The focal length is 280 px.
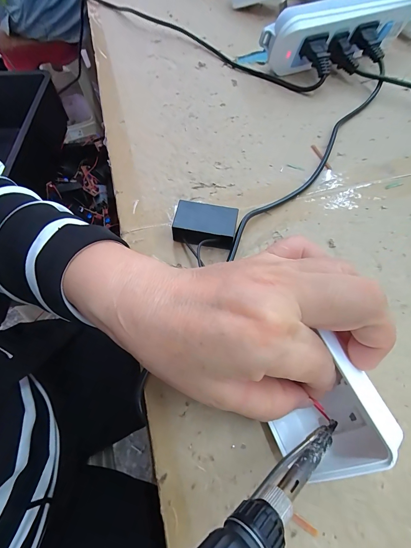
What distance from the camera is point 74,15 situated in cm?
94.0

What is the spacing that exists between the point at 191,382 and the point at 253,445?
7.4 cm

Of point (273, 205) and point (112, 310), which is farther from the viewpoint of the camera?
point (273, 205)

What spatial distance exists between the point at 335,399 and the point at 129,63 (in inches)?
17.18

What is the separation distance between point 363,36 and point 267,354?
40.8 cm

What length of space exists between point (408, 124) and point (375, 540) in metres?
0.358

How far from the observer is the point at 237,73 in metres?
0.348

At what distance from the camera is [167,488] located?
15.0 centimetres

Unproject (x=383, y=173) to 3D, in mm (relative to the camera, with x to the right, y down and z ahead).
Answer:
(165, -93, 268)

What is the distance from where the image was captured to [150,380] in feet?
0.577

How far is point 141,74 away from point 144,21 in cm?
11.4

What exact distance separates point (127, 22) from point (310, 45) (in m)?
0.277

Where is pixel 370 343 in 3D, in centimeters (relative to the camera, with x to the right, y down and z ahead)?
(7.4, 3.1, 12.5)

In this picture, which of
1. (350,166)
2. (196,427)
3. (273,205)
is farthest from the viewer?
(350,166)

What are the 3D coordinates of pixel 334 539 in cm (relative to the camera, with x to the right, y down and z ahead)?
(6.7, 13.7, 14.0)

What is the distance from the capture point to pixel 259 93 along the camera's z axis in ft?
1.088

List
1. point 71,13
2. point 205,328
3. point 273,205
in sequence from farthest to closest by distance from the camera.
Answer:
point 71,13
point 273,205
point 205,328

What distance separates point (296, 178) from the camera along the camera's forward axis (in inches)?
10.48

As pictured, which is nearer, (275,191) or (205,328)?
(205,328)

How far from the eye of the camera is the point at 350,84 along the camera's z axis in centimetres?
33.7

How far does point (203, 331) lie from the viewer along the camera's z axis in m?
0.113

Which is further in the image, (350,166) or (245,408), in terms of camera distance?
(350,166)

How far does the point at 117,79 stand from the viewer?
35.1cm
